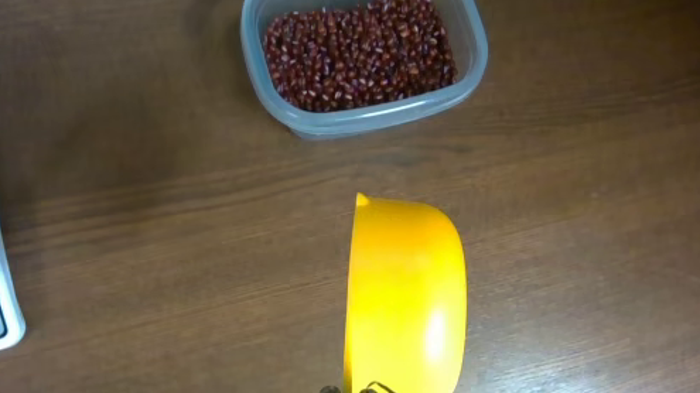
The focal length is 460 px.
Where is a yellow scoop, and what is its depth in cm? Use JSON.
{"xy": [406, 318], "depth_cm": 9.5}
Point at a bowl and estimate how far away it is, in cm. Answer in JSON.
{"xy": [429, 106], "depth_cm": 30.6}
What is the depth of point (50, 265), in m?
0.323
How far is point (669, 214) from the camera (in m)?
0.396
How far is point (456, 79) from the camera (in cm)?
33.9
